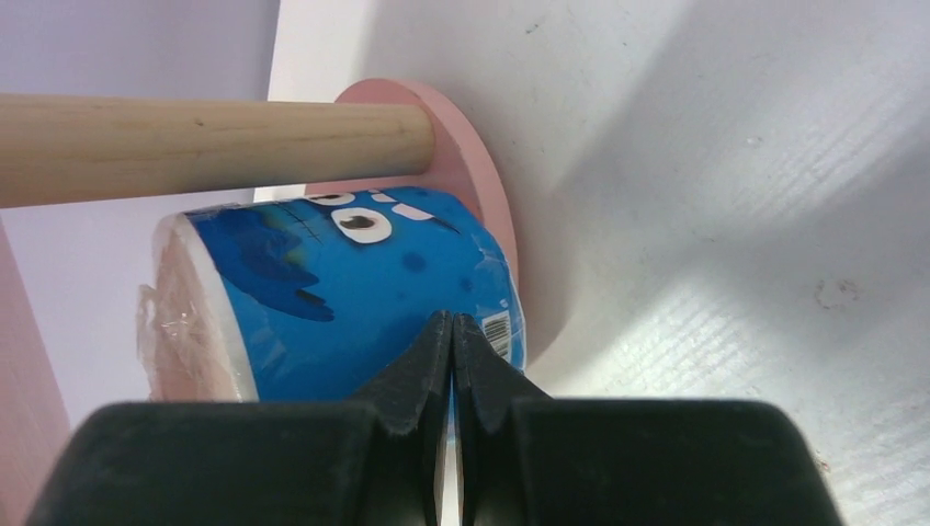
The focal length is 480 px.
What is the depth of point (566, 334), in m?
0.203
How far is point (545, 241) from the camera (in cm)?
20.4
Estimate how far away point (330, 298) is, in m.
0.134
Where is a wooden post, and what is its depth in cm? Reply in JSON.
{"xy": [91, 148], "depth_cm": 12.9}
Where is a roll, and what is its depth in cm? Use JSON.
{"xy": [305, 282], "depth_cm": 13.4}
